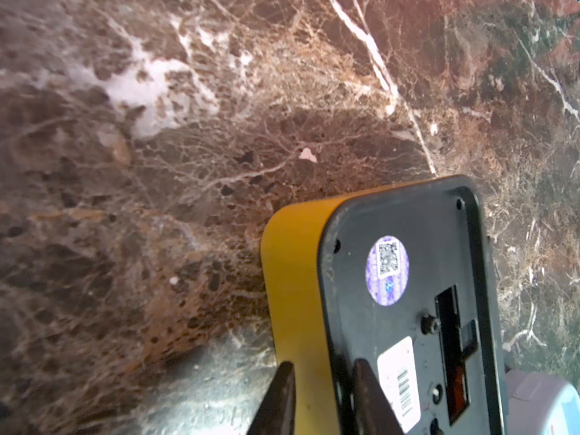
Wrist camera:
1. Per the end effector's camera, does it need to go up or down to point at the round purple sticker seen at (388, 266)?
Options: down | up
up
2. The white barcode label seen at (397, 367) — how far ahead of the fingertips along the approach axis? No need to be exact.
11 mm
3. Which way is the round purple sticker seen at (388, 266) from the gripper, left or right?
Options: left | right
right
